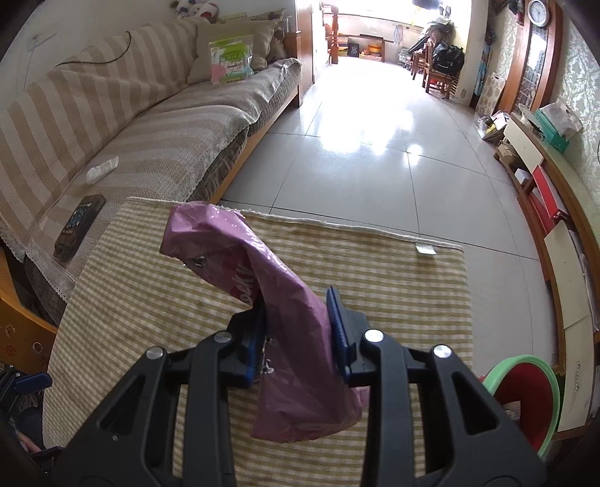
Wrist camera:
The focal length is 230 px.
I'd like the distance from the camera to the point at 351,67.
The camera is separated from the point at 351,67 by 245.6 centimetres.
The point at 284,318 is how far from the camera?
In this image, the depth of the point at 284,318 is roughly 8.9 centimetres.
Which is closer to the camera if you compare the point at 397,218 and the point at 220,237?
In this photo, of the point at 397,218 and the point at 220,237, the one closer to the camera is the point at 220,237.
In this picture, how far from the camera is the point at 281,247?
The point at 281,247 is at a depth of 26.4 centimetres.
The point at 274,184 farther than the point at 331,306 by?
From the viewpoint, the point at 274,184 is farther than the point at 331,306 by approximately 90.7 centimetres.
